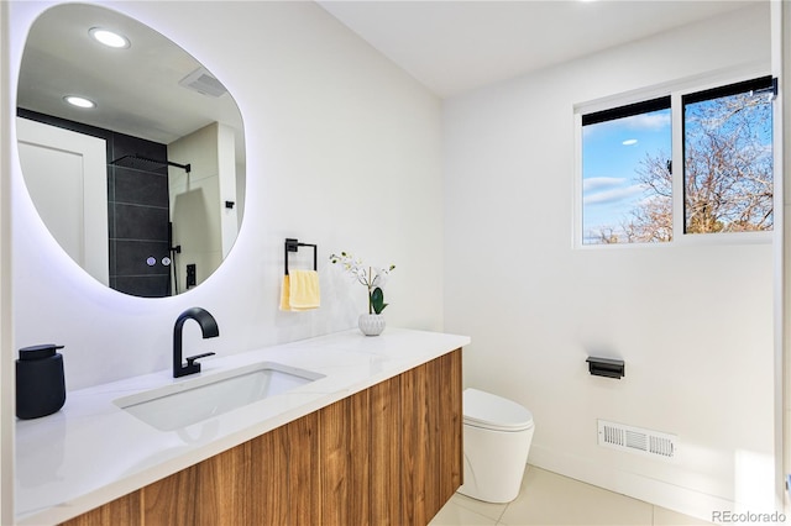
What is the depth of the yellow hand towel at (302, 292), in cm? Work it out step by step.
Edges: (299, 269), (299, 311)
True span ≈ 18.5 cm
Span in the image = 311 − 269 = 42 px
Focal length ≈ 370 px
Depth = focal length × true span ÷ span in the image = 370 × 18.5 ÷ 42 = 163.0 cm
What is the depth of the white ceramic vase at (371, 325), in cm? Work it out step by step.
Edges: (358, 325), (385, 325)
True span ≈ 13.2 cm
Span in the image = 385 − 358 = 27 px
Depth = focal length × true span ÷ span in the image = 370 × 13.2 ÷ 27 = 180.9 cm
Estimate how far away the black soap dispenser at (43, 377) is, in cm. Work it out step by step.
Edges: (39, 345), (40, 418)
True span ≈ 17.3 cm
Span in the image = √((40 − 39)² + (418 − 345)²) = 73 px
Depth = focal length × true span ÷ span in the image = 370 × 17.3 ÷ 73 = 87.7 cm
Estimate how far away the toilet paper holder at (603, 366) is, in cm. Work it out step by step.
Edges: (586, 362), (625, 367)
True span ≈ 23.0 cm
Span in the image = √((625 − 586)² + (367 − 362)²) = 39 px
Depth = focal length × true span ÷ span in the image = 370 × 23.0 ÷ 39 = 218.2 cm
